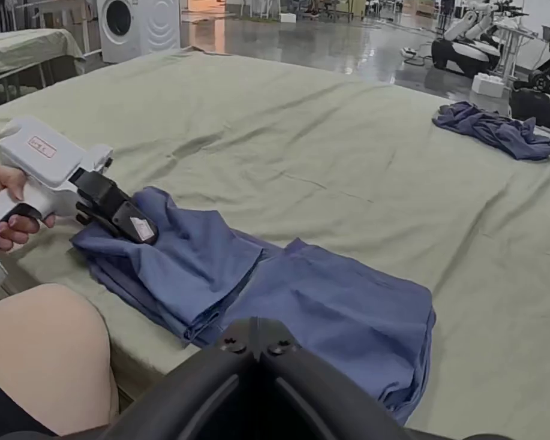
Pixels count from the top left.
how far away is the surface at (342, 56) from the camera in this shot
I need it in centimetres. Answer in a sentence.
From the viewpoint of this photo, the surface at (342, 56) is 367.3 centimetres away.
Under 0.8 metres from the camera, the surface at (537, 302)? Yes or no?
yes
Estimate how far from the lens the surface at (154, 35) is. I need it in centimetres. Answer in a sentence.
Relative to the camera, the surface at (154, 35) sits at a depth of 267.9 centimetres.
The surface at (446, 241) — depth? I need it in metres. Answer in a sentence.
The z-distance from the camera to the surface at (446, 241) is 0.461 metres.
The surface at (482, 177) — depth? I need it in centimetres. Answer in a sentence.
The surface at (482, 177) is at a depth of 62.3 centimetres.
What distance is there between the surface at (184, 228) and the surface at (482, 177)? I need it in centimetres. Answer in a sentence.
In the real scene, the surface at (184, 228) and the surface at (482, 177) are separated by 59.0 centimetres, point to point.
